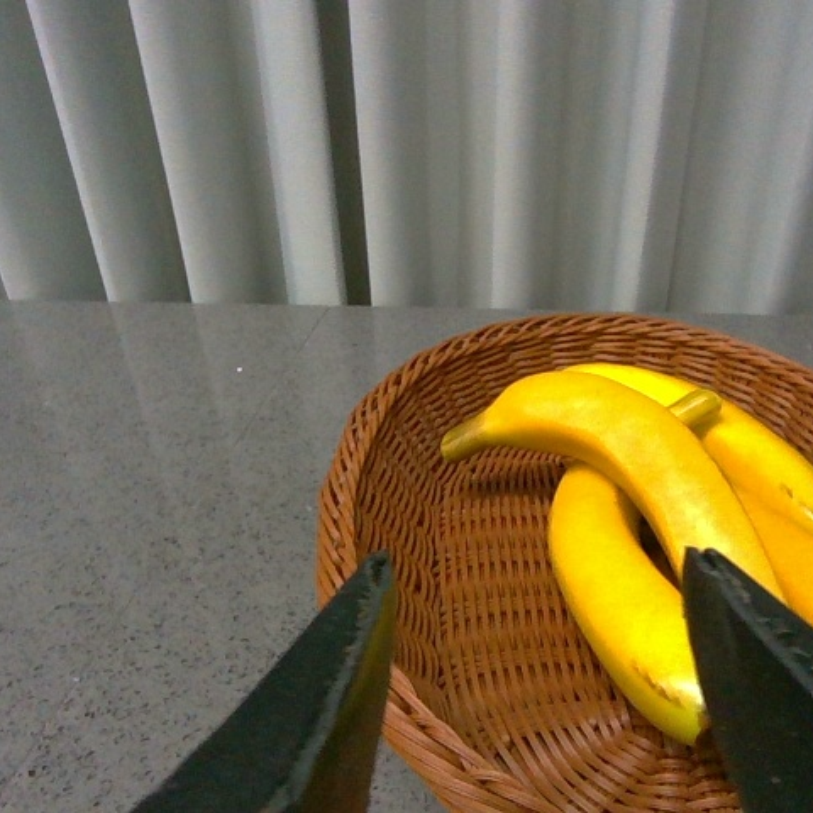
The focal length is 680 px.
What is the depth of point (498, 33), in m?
0.527
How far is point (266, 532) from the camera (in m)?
0.350
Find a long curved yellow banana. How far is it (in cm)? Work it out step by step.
Pixel: (622, 602)
Endpoints: (582, 630), (670, 583)
Size in the image = sqrt((670 - 582)**2 + (630 - 583)**2) = 100 px
Physical size ~ 3.6 cm
Depth = focal length * physical size / size in the image = 680 * 3.6 / 100 = 24.5 cm
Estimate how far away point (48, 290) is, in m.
0.658
